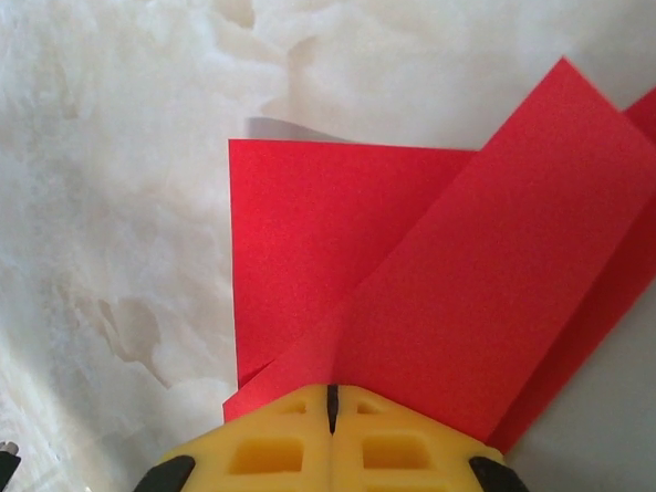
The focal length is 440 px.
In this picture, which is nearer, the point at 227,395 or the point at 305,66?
the point at 305,66

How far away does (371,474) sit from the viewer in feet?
0.20

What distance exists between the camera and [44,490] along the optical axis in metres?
0.25

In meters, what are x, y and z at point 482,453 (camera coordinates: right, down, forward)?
(0.023, 0.031, 0.064)

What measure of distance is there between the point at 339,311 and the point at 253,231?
27 mm

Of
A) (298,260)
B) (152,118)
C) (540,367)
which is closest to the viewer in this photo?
(540,367)

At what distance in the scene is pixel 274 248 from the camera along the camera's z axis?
0.10 m

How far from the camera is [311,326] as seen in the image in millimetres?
93

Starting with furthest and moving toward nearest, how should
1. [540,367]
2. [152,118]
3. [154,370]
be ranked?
[154,370] → [152,118] → [540,367]

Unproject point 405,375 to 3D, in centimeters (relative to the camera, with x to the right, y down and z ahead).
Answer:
(1.4, 2.4, 8.0)

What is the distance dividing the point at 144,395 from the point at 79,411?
6.7 cm

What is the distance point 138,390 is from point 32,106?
0.378ft

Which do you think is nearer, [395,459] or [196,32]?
[395,459]

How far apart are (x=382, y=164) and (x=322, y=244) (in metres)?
0.02

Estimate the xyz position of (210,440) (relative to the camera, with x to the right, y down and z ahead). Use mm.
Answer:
(-19, 31, 69)

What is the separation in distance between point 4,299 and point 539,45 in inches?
10.62

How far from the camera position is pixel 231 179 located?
9.9 cm

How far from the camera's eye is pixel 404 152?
0.07 meters

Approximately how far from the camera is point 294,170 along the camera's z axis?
0.09 m

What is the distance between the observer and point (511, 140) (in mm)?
62

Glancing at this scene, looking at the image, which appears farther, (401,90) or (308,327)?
(308,327)

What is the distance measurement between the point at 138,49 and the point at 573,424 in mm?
131

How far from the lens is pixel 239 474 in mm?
61
